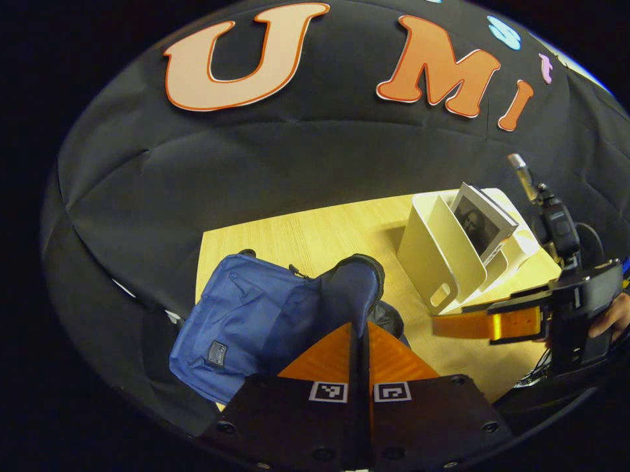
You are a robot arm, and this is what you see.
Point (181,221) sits 0.558 m from the camera.
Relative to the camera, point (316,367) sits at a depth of 0.083 m.
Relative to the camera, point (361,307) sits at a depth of 0.141 m.
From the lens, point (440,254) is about 0.344 m away.
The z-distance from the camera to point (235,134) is 0.405 m.
